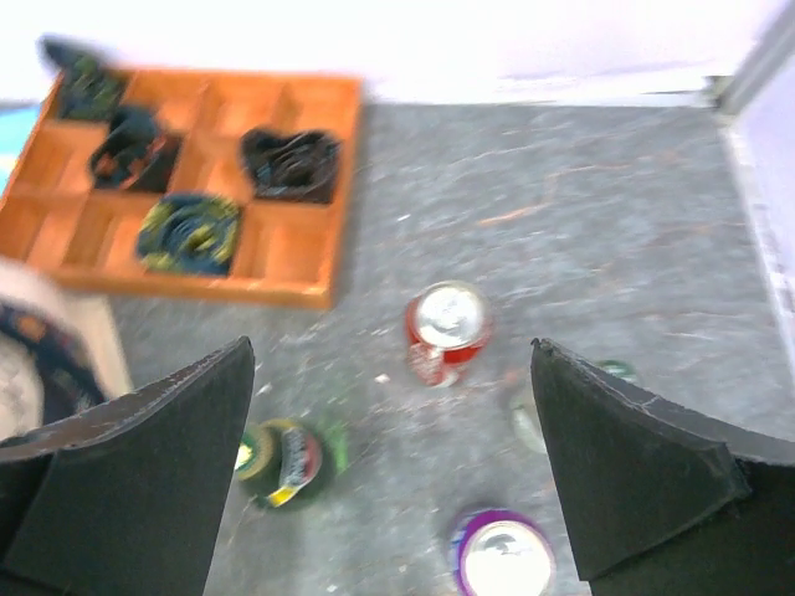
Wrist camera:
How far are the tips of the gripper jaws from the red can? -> 21.1 centimeters
